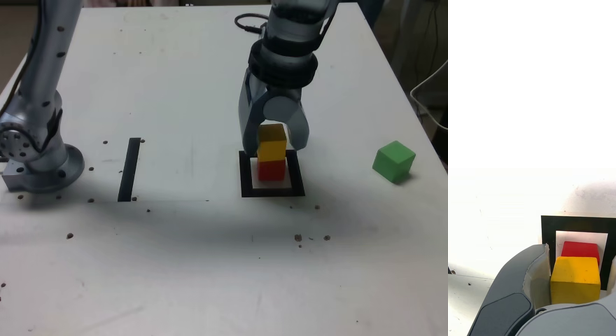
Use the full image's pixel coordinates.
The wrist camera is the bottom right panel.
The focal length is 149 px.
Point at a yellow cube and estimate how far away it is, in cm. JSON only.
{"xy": [575, 280], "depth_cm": 11.9}
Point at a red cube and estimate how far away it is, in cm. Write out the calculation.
Location: (580, 248)
Edges: (563, 245), (599, 255)
Size in pixels = √((599 − 563)² + (255 − 245)²) = 37 px
Physical size ≈ 4.2 cm
Distance from the camera = focal length × physical size / size in pixels = 149 × 4.2 / 37 = 16.9 cm
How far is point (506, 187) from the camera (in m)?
0.166
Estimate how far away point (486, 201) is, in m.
0.179
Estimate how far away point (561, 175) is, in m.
0.149
